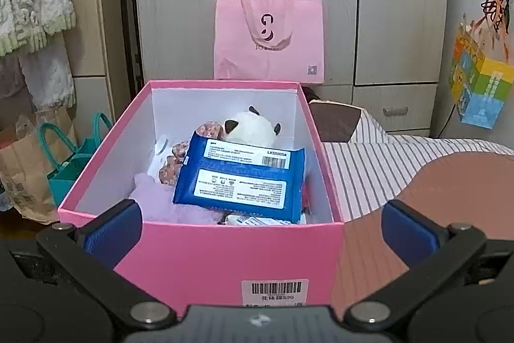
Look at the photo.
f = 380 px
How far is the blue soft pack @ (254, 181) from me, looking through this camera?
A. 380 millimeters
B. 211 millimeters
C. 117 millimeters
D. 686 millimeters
A
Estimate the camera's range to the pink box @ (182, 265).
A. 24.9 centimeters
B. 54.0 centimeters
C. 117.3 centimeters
A
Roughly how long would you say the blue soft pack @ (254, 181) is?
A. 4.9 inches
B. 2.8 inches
A
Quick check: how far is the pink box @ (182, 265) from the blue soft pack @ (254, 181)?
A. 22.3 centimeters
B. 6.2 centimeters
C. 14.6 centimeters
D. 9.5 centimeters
C
